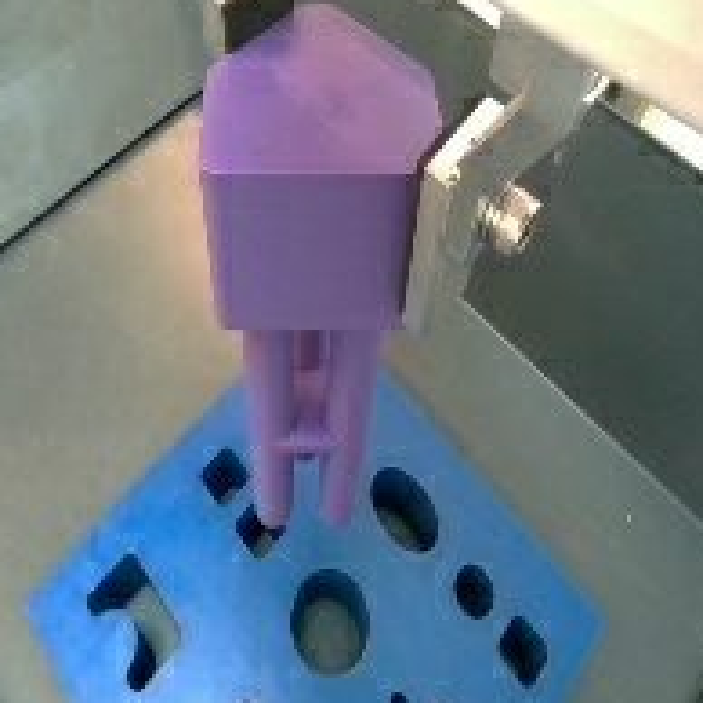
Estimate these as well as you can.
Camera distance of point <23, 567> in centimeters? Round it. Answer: ~35 cm
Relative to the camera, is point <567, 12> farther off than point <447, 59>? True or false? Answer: False
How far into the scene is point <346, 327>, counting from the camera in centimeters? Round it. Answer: ~14 cm
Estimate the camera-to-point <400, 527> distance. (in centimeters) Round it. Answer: ~38 cm
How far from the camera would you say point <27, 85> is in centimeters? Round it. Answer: ~44 cm
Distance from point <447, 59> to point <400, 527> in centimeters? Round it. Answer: ~23 cm
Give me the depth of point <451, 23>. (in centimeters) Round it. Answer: ~36 cm
